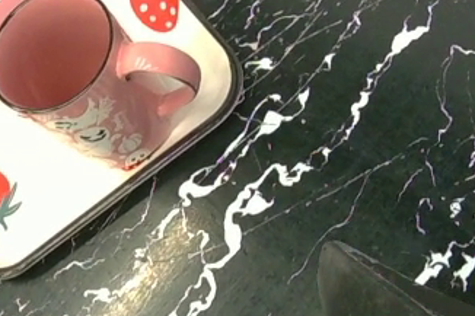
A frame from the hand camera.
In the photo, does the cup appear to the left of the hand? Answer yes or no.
yes
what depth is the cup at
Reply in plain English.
I'd say 0.39 m.
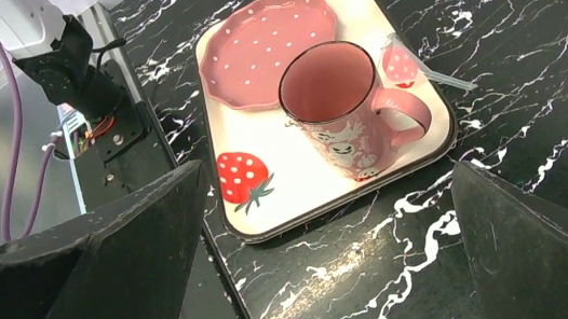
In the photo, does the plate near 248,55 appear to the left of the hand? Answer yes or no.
yes
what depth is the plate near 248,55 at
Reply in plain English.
I'd say 0.57 m.
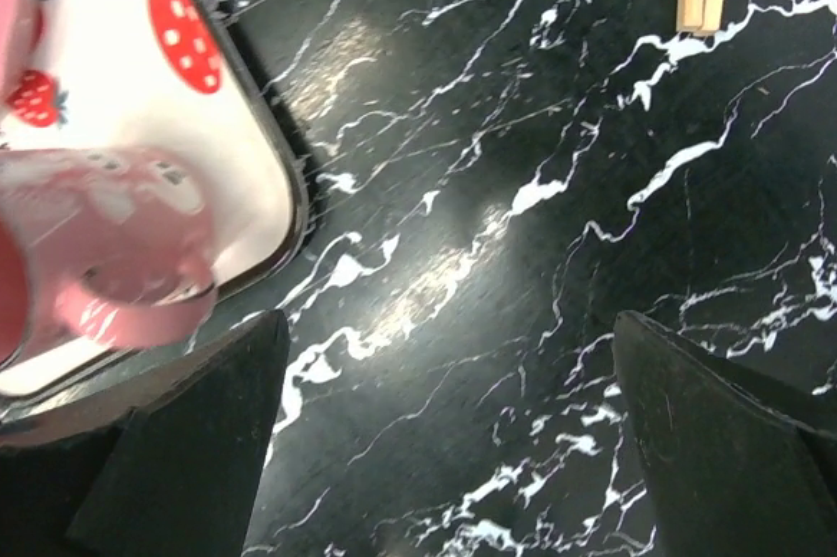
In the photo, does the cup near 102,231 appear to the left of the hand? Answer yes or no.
yes
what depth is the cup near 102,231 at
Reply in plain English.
I'd say 0.23 m.
